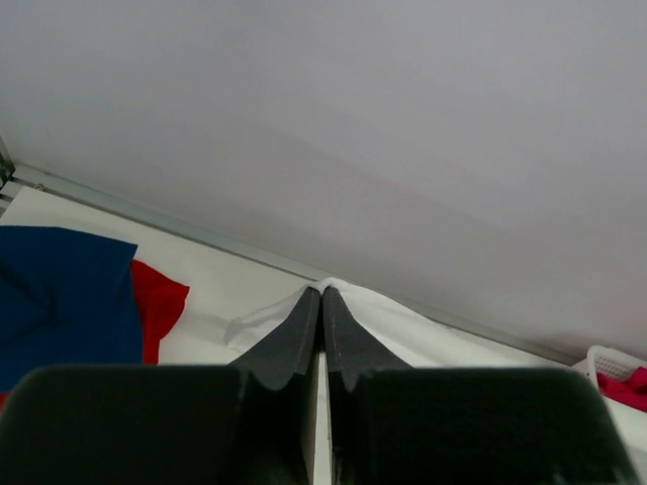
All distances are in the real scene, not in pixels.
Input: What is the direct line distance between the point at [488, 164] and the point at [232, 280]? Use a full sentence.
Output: A string stretched from the point at [488, 164] to the point at [232, 280] would measure 38.2 cm.
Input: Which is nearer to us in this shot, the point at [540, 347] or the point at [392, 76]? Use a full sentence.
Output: Between the point at [392, 76] and the point at [540, 347], the nearer to the camera turns out to be the point at [392, 76].
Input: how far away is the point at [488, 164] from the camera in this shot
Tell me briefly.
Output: The point at [488, 164] is at a depth of 40.2 cm.
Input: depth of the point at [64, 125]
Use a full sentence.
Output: The distance between the lens and the point at [64, 125] is 46.6 cm.
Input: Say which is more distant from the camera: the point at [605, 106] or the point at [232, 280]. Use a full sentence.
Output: Of the point at [605, 106] and the point at [232, 280], the more remote from the camera is the point at [232, 280].
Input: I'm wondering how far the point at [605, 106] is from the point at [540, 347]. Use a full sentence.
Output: The direct distance between the point at [540, 347] and the point at [605, 106] works out to 58.6 cm.
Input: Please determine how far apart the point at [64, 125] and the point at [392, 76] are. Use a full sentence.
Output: The Euclidean distance from the point at [64, 125] to the point at [392, 76] measures 39.0 cm.
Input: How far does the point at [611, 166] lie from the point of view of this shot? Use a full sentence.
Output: The point at [611, 166] appears at a camera distance of 37.7 cm.
